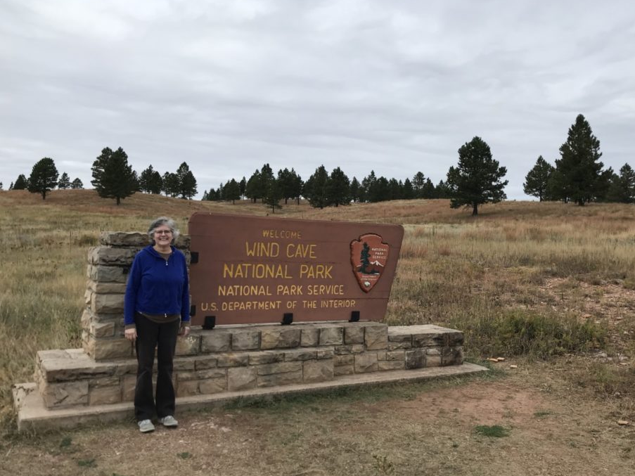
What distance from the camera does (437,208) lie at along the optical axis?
65964mm

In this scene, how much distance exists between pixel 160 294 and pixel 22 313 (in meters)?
5.38

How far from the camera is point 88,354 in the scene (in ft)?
18.3

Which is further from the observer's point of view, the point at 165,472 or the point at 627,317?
the point at 627,317

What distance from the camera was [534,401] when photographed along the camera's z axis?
6.31m

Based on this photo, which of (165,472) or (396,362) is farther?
(396,362)

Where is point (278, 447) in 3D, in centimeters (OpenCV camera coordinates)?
(-34, 184, 476)

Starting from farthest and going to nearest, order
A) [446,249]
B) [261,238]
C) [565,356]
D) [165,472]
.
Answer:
[446,249], [565,356], [261,238], [165,472]

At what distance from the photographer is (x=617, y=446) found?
4948 mm

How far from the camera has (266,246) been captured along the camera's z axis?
631 cm

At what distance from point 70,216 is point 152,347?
144 ft

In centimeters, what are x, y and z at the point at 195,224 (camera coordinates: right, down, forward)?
(-130, -14, 582)

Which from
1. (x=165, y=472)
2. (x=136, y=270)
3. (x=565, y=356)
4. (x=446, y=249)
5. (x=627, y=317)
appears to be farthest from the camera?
(x=446, y=249)

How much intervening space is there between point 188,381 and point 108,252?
5.16 feet

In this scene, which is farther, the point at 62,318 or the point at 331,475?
the point at 62,318

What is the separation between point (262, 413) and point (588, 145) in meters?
57.5

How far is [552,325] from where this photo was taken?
890cm

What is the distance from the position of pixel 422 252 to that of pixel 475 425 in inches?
535

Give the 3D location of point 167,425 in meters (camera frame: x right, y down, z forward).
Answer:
(-1.41, 1.75, 5.09)

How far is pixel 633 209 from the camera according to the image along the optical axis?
47679mm

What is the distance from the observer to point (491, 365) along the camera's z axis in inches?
310

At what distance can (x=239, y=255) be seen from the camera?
6167 millimetres

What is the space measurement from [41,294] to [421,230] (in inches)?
862
